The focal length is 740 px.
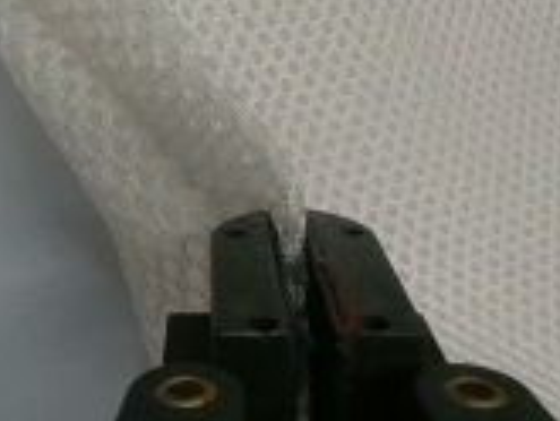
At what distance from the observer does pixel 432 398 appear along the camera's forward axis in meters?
0.074

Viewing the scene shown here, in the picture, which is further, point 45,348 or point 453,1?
point 453,1

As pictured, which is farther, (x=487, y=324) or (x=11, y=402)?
(x=487, y=324)

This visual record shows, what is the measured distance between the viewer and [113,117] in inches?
4.71

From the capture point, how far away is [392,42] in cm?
18.0

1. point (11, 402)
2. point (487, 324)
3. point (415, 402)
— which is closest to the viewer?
point (415, 402)

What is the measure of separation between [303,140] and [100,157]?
0.187 feet

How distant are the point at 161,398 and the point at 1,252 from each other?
0.222ft

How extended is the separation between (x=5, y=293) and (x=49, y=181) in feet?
0.073

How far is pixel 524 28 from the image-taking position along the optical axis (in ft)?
0.657

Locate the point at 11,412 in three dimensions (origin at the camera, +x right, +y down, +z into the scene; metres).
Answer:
(-0.043, 0.032, 0.114)

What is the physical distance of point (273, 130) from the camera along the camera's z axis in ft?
0.523

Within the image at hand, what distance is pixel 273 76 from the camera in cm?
16.4

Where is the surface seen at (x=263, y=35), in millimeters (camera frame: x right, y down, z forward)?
(-4, -39, 166)

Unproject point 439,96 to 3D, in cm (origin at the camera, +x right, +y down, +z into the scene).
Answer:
(3.8, -2.7, 18.2)

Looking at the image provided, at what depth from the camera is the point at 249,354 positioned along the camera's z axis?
7.8 centimetres

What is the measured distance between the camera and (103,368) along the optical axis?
12.3 centimetres

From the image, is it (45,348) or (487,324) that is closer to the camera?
(45,348)

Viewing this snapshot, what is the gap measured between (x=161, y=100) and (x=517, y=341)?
0.100m

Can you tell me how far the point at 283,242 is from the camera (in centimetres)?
11.7

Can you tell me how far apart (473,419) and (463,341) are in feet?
0.313

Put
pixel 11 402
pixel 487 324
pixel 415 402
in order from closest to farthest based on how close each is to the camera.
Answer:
pixel 415 402, pixel 11 402, pixel 487 324

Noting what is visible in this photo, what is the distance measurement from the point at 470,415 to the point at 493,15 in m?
0.149
